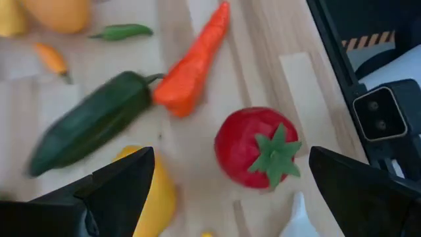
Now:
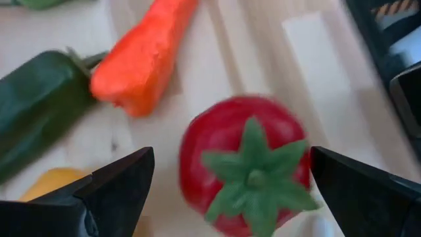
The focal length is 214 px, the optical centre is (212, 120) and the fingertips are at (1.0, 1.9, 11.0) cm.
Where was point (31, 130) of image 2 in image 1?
[111, 122]
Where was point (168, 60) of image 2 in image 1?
[202, 81]
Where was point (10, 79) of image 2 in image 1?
[104, 89]
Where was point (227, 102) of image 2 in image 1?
[247, 110]
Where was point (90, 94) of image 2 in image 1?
[149, 101]
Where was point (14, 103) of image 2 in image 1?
[106, 104]
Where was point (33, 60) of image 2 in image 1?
[118, 77]
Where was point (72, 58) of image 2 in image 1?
[141, 76]
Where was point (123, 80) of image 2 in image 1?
[176, 93]
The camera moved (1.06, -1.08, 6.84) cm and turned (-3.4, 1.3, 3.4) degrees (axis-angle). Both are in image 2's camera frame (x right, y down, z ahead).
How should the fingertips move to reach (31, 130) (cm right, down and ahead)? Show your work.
In image 1: (111, 122)
Lens distortion: small
Without the rotation = (111, 122) rotated by (3.4, -1.3, -3.4) degrees = (105, 115)
Shift in x = 105 - 31 = 74 px
Pixels from centre = 105 - 212 = -107 px
Depth = (focal length · move right - pixels from centre · move ahead) / shift = (214 · 1.06 - (-107) · 6.84) / 74 = (226.84 - (-731.88)) / 74 = 958.72 / 74 = 13.0 cm
Right of the camera ≈ -11.2 cm
Down from the camera ≈ 0.6 cm
From the fingertips = (right, down, depth) - fingertips = (-11.2, 0.6, 13.0) - (1.0, 1.9, 11.0) = (-12.2, -1.3, 2.0) cm
Between the fingers? no
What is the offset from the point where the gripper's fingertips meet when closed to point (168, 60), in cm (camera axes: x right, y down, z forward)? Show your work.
In image 1: (202, 81)
Lens distortion: small
Without the rotation = (202, 81) rotated by (3.4, -1.3, -3.4) degrees = (194, 68)
Shift in x = 194 - 168 = 26 px
Pixels from centre = 194 - 212 = -18 px
Depth = (focal length · move right - pixels from centre · move ahead) / shift = (214 · 1.06 - (-18) · 6.84) / 26 = (226.84 - (-123.12)) / 26 = 349.96 / 26 = 13.5 cm
Right of the camera = (x - centre x) · depth / focal length = (168 - 212) · 13.5 / 214 = -2.8 cm
Down from the camera = (y - centre y) · depth / focal length = (60 - 120) · 13.5 / 214 = -3.8 cm
From the fingertips = (right, down, depth) - fingertips = (-2.8, -3.8, 13.5) - (1.0, 1.9, 11.0) = (-3.8, -5.7, 2.5) cm
Between the fingers? no
